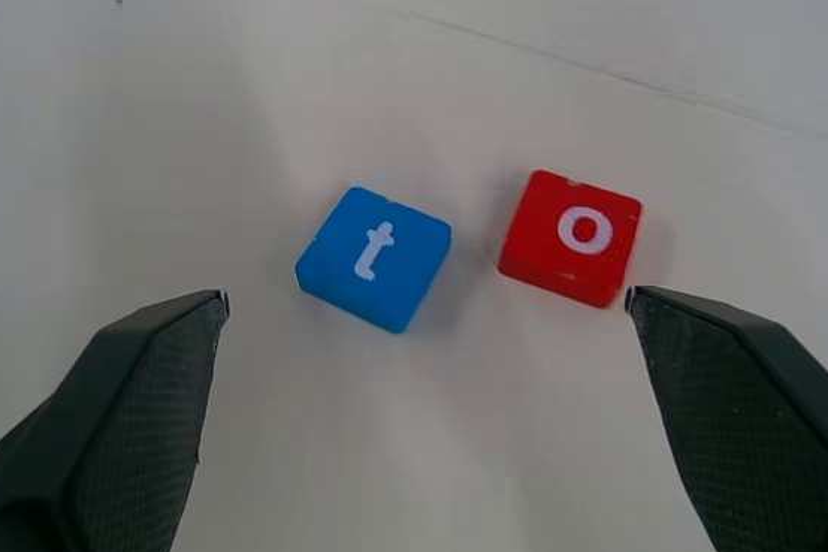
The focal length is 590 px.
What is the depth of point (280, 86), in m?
0.187
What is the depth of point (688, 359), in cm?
8.5
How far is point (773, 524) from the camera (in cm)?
6.6
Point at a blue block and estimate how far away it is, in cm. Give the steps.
Location: (371, 262)
Edges: (320, 230), (429, 282)
Span in the image = √((429 − 320)² + (282 − 230)²) = 121 px
Physical span ≈ 3.1 cm
Distance from the camera = focal length × physical span ÷ span in the image = 590 × 3.1 ÷ 121 = 15.1 cm
